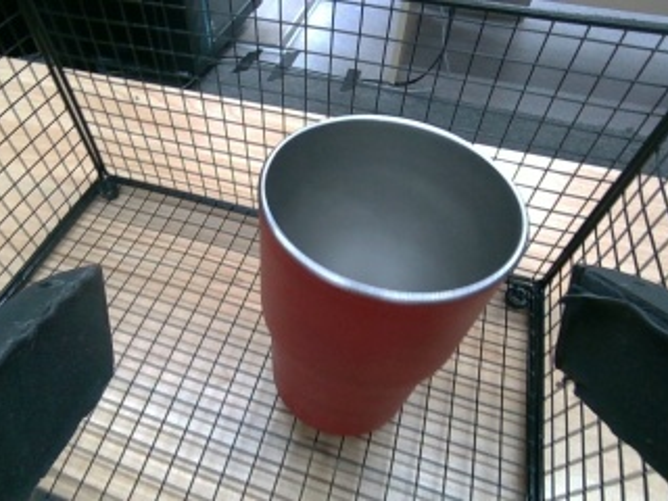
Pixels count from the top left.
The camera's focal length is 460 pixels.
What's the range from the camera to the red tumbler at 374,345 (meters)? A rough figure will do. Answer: The depth is 0.14 meters.
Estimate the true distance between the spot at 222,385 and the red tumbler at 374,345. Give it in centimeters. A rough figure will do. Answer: Looks like 14 centimeters.
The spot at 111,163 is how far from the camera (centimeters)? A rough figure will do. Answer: I'd estimate 34 centimeters.
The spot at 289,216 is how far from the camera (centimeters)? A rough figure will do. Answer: The spot at 289,216 sits about 18 centimeters away.
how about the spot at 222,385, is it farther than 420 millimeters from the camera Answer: no
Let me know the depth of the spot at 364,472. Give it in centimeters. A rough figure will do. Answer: Depth: 23 centimeters.
